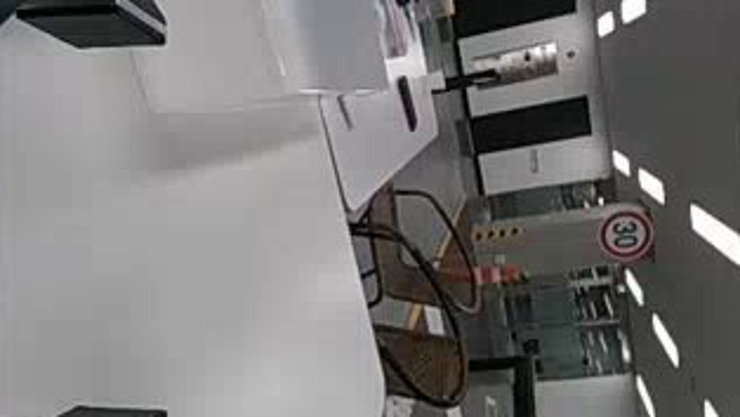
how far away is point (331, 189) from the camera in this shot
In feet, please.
About 1.9 feet
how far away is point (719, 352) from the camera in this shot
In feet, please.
About 15.4 feet
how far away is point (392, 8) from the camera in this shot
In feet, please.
About 4.8 feet
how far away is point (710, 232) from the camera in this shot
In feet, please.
About 14.9 feet
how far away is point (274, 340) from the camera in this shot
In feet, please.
About 1.3 feet
